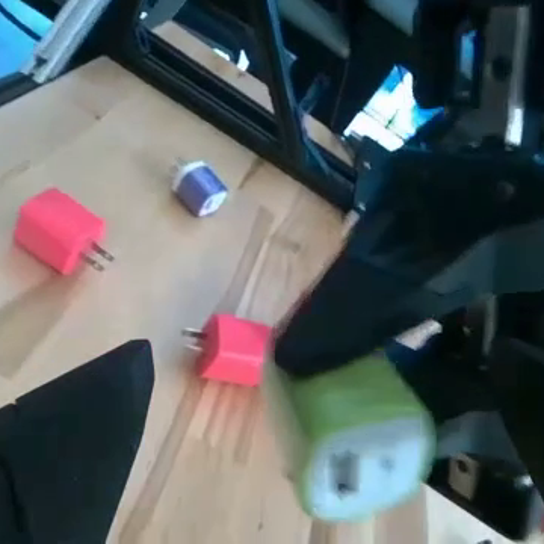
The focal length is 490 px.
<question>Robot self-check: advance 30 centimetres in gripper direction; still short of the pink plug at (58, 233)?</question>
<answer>no</answer>
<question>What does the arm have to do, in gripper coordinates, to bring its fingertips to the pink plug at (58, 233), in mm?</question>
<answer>left by 142 millimetres, down by 23 millimetres, forward by 174 millimetres</answer>
